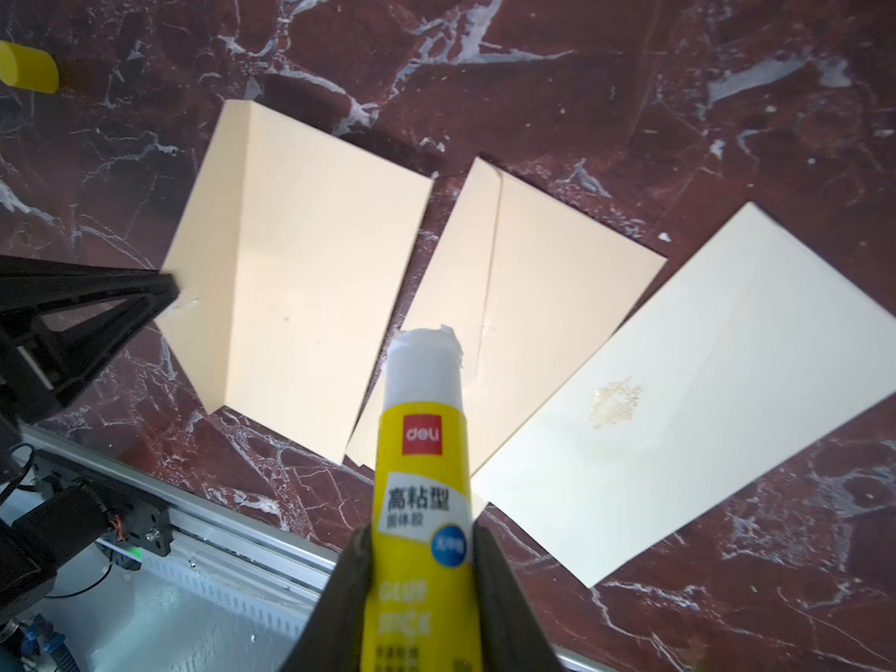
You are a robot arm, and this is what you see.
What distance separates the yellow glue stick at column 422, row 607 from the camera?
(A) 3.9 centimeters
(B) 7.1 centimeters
(B)
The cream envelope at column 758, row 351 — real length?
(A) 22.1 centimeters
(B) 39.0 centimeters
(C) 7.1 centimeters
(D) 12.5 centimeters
(A)
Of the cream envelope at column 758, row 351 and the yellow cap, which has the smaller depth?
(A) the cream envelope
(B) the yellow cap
(A)
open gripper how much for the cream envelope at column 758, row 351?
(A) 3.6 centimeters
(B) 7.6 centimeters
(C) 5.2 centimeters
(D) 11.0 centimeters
(D)
